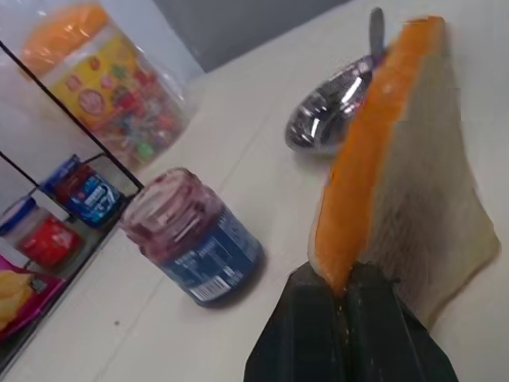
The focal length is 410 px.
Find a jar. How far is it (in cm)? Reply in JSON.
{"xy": [182, 227], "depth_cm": 22.5}
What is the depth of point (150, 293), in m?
0.338
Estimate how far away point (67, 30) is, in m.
0.518
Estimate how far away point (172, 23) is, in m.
0.865
